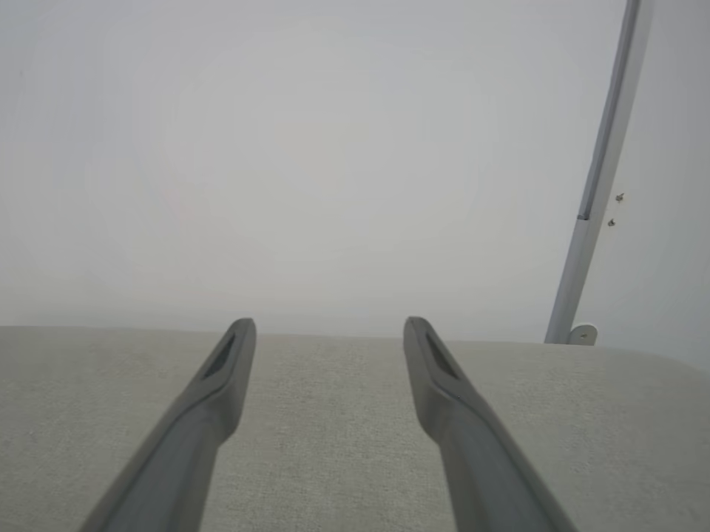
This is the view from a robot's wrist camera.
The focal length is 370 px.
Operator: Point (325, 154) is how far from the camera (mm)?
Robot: about 516 mm
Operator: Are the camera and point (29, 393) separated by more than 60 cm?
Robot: no
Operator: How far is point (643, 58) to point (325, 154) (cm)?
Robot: about 44.0 cm
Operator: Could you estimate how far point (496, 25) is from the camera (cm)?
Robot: about 45.9 cm
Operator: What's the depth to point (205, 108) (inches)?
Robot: about 19.3 in
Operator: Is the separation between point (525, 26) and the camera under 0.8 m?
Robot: yes
